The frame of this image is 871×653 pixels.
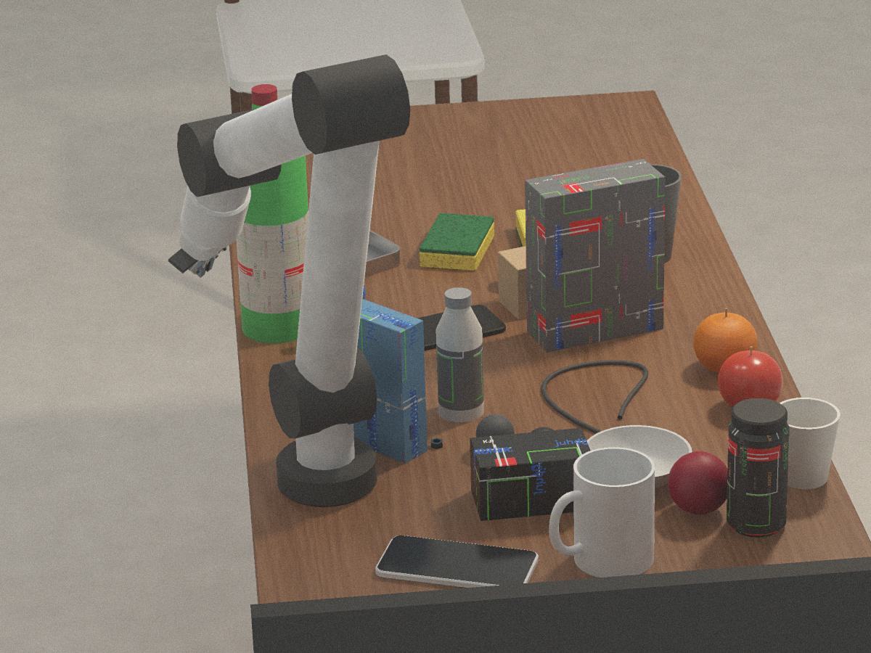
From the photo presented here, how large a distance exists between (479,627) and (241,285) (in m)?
1.21

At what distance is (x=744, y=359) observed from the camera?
3064 mm

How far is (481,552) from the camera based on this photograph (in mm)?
2815

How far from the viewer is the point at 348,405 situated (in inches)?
113.77

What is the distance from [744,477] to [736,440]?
0.135 feet

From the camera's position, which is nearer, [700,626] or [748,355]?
[700,626]

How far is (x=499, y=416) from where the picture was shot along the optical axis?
300.7 cm

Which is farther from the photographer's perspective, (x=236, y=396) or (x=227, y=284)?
(x=227, y=284)

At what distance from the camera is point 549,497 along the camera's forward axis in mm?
2886

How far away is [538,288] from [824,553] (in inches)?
22.55

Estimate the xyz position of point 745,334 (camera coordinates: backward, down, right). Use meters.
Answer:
(-3.144, 0.009, 0.358)

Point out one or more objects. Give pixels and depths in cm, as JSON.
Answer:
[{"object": "mug", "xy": [610, 513], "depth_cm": 274.3}]

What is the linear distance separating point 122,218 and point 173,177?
213 millimetres

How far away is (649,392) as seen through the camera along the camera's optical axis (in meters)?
3.14

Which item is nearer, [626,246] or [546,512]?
[546,512]

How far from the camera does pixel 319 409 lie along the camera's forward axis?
9.435 feet

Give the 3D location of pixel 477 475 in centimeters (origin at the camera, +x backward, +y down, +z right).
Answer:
(-287.6, 15.7, 4.5)

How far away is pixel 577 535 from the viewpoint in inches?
109.60
